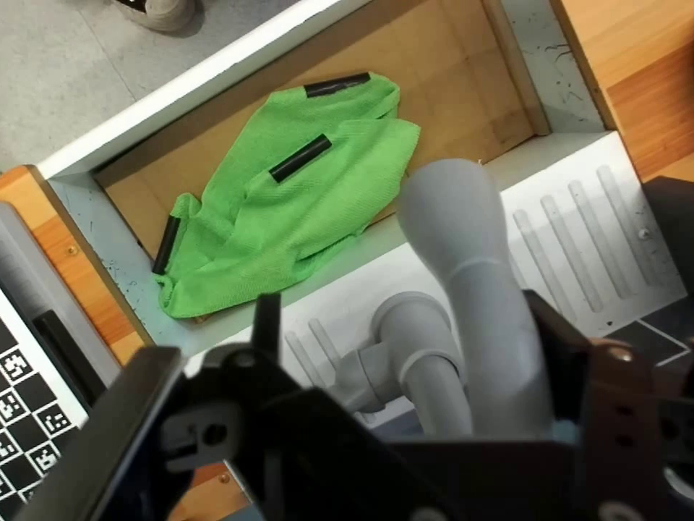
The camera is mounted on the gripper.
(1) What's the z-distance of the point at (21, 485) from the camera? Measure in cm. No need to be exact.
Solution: around 31 cm
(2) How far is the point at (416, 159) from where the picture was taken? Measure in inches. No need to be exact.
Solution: around 16 in
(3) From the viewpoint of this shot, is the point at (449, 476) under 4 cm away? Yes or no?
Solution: no
